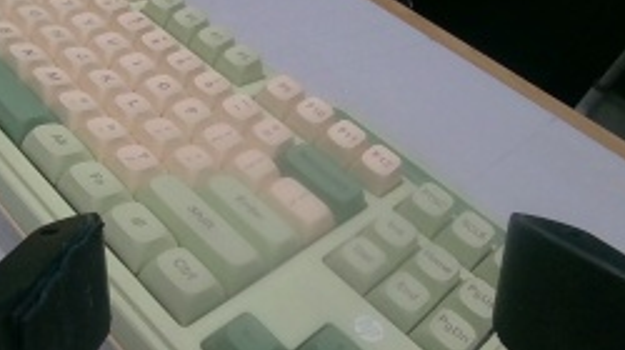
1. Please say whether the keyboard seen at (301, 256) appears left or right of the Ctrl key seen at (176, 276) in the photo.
Right
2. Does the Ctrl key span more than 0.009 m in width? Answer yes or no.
Yes
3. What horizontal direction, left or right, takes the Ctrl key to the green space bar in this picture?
Left
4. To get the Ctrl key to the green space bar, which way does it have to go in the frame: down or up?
Up
